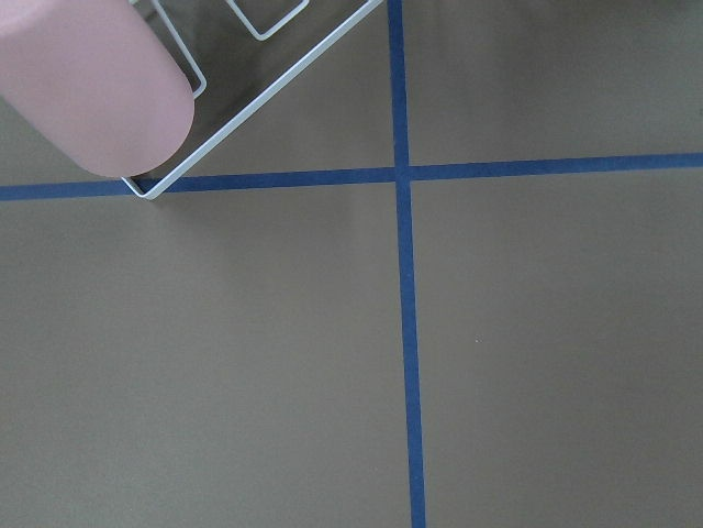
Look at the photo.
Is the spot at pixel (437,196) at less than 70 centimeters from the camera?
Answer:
Yes
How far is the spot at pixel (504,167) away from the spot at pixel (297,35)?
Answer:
16.4 centimeters
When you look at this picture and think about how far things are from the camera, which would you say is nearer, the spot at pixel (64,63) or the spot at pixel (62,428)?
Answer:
The spot at pixel (64,63)
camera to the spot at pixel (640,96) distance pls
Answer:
34.3 centimeters
